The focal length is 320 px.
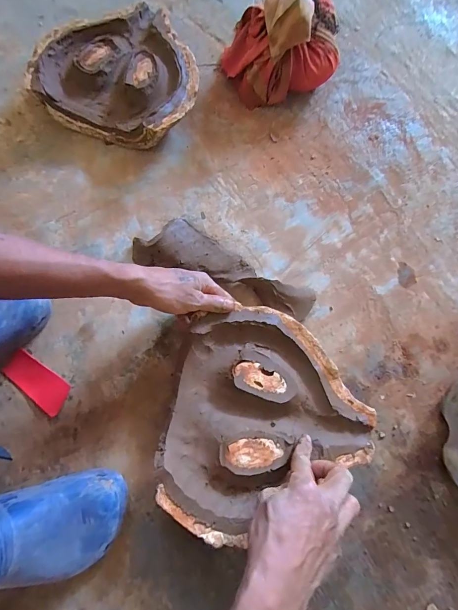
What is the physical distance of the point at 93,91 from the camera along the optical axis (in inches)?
20.64

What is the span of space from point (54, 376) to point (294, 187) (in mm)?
485

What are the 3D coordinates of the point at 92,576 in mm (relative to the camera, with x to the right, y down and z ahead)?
(-176, 347, 418)

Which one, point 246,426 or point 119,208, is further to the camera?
point 119,208

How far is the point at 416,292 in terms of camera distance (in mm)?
521

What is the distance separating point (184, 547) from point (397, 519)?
0.29 m

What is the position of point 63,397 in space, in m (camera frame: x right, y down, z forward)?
(-0.242, 0.134, 0.463)

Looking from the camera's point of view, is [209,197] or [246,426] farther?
[209,197]

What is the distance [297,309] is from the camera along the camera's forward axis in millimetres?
494

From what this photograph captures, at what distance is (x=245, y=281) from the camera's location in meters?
0.49

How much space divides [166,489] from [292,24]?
0.67 meters

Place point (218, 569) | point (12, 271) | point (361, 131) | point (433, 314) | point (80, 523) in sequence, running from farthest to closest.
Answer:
point (361, 131), point (433, 314), point (218, 569), point (80, 523), point (12, 271)

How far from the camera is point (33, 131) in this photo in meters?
0.55

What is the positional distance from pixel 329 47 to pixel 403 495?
2.265 ft

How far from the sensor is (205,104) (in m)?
0.57

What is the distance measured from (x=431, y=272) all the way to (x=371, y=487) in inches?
13.19

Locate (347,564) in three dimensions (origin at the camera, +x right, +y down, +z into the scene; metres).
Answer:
(0.154, 0.339, 0.443)

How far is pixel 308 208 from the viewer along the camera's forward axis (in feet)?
1.78

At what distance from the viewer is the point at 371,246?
53.4 cm

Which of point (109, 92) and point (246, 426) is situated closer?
point (246, 426)

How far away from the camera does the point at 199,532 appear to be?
378mm

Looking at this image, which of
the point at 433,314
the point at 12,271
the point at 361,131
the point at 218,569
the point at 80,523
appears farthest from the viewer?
the point at 361,131

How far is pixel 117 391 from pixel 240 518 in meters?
0.23
